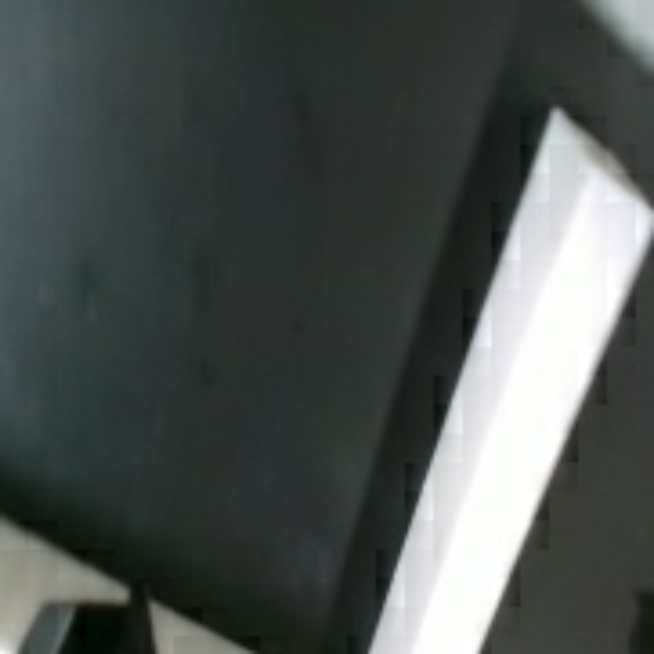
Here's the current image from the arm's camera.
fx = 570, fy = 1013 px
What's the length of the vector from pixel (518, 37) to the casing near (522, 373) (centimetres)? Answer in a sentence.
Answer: Taking depth into account, pixel (518, 37) and the casing near (522, 373) are 5.5 cm apart.
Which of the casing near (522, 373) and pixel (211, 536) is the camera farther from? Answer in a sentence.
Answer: When the casing near (522, 373) and pixel (211, 536) are compared by camera distance, the farther is pixel (211, 536).
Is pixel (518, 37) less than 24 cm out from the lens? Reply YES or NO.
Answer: YES
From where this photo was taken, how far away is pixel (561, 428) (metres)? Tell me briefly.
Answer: Looking through the camera, pixel (561, 428) is about 0.161 m away.
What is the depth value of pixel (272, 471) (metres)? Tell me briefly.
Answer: Pixel (272, 471) sits 0.206 m from the camera.
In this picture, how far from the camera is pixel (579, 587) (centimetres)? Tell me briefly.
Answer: Looking through the camera, pixel (579, 587) is about 21.6 cm away.
